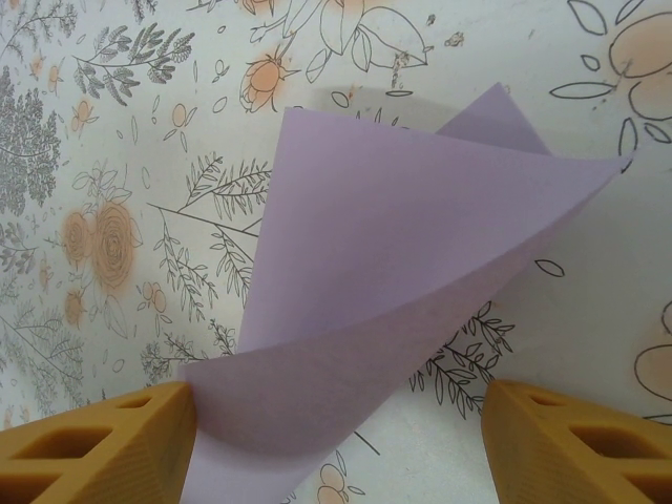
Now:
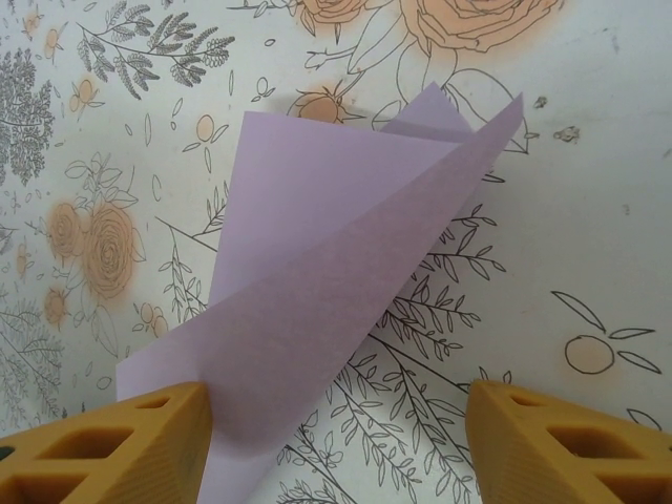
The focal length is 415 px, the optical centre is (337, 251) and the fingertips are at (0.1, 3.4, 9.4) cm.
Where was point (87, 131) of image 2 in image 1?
[87, 145]
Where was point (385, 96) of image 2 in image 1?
[314, 48]
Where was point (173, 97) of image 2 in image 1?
[152, 96]
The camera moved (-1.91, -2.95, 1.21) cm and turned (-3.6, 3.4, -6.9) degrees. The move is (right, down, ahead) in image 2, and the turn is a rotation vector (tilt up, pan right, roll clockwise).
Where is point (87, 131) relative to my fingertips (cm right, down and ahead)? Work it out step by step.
Match in image 1: (87, 145)
Lens distortion: small
Without the rotation = (87, 145) rotated by (3.6, -3.4, 6.9) degrees = (64, 79)
Shift in y = 79 - 131 = -52 px
Pixels from centre = 79 - 251 = -172 px
Depth = (focal length × move down - pixels from centre × move ahead) / shift = (415 × (-2.95) - (-172) × 1.21) / (-52) = (-1224.25 - (-208.12)) / (-52) = -1016.13 / (-52) = 19.5 cm
Right of the camera = (x - centre x) × depth / focal length = (87 - 337) × 19.5 / 415 = -11.7 cm
Down from the camera = (y - centre y) × depth / focal length = (131 - 251) × 19.5 / 415 = -5.6 cm
From the fingertips = (right, down, depth) - fingertips = (-11.7, -5.6, 19.5) - (0.1, 3.4, 9.4) = (-11.8, -9.0, 10.1) cm
Would closing now pinch that exact spot? no
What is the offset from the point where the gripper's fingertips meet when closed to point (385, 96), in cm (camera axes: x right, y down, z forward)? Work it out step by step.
Match in image 1: (314, 48)
Lens distortion: small
Without the rotation = (314, 48) rotated by (3.6, -3.4, 6.9) degrees = (315, 11)
Shift in y = 11 - 96 = -85 px
Pixels from centre = 11 - 251 = -240 px
Depth = (focal length × move down - pixels from centre × move ahead) / shift = (415 × (-2.95) - (-240) × 1.21) / (-85) = (-1224.25 - (-290.4)) / (-85) = -933.85 / (-85) = 11.0 cm
Right of the camera = (x - centre x) × depth / focal length = (385 - 337) × 11.0 / 415 = 1.3 cm
Down from the camera = (y - centre y) × depth / focal length = (96 - 251) × 11.0 / 415 = -4.1 cm
From the fingertips = (right, down, depth) - fingertips = (1.3, -4.1, 11.0) - (0.1, 3.4, 9.4) = (1.2, -7.5, 1.6) cm
Would closing now pinch that exact spot? no
